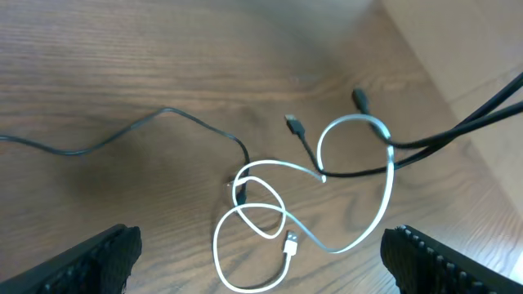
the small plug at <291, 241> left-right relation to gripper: Right.
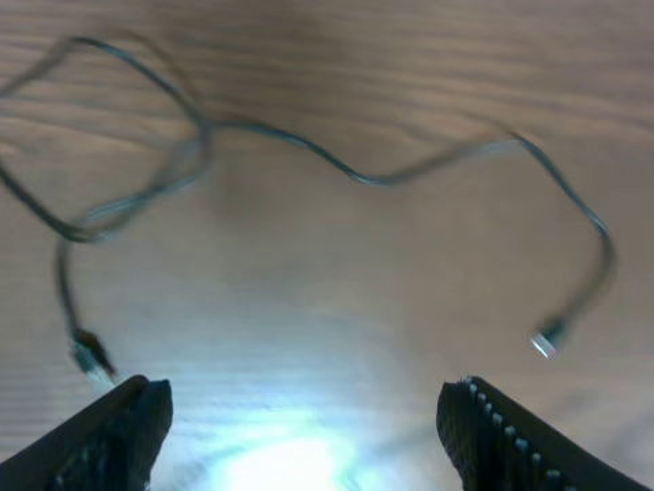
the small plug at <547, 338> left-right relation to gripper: Right.
